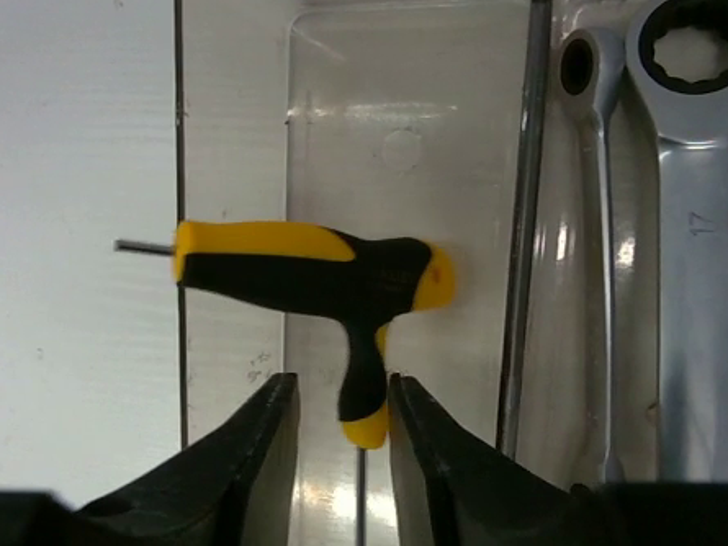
axial distance tip to the T-handle driver = 1.6 centimetres
forward TCP travel left to the slim wrench located at (591, 236) = 4.8 centimetres
the slim wrench located at (591, 236) left-right relation to gripper = right
the broader wrench located at (699, 236) along-axis distance ahead of gripper = 2.9 centimetres
the broader wrench located at (699, 236) left or right of hand = right
